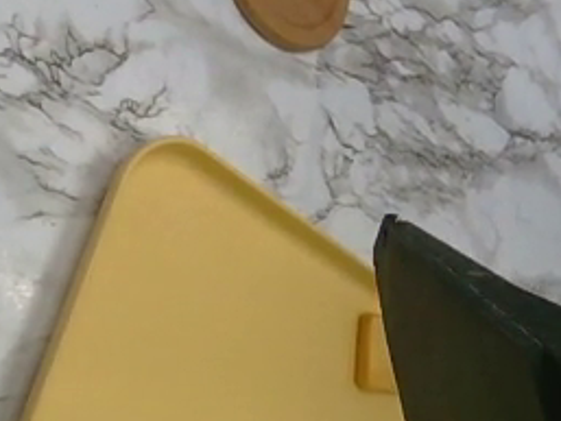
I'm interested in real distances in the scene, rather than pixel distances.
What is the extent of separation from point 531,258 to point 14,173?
1.229 ft

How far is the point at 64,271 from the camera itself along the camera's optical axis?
0.32 metres

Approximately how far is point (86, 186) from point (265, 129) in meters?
0.11

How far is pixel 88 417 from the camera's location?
318 millimetres

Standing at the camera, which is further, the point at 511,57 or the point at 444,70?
the point at 511,57

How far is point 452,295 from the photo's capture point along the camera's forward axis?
0.12m

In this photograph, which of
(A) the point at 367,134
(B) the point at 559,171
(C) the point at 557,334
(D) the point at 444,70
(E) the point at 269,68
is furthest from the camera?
(B) the point at 559,171

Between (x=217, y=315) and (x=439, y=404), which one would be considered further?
(x=217, y=315)

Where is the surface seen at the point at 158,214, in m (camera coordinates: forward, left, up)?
(0.353, 0.051, -0.002)

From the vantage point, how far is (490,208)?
0.55 meters

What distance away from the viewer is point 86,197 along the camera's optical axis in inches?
13.05

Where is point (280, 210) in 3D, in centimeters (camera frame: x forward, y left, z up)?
(39.3, 0.1, 0.0)

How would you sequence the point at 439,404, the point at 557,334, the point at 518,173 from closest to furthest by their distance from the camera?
the point at 557,334 → the point at 439,404 → the point at 518,173

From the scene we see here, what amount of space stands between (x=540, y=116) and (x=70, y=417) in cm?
41.9

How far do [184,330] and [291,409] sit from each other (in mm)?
72

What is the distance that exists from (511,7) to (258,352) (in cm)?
34.7

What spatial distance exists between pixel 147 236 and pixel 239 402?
84mm

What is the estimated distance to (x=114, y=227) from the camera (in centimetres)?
33.6

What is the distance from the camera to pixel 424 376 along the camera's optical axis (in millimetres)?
129

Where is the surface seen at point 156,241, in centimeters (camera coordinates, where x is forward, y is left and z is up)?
(35.1, 5.2, -1.2)

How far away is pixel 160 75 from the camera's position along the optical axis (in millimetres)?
367

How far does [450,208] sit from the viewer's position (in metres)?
0.52

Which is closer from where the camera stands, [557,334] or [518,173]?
[557,334]
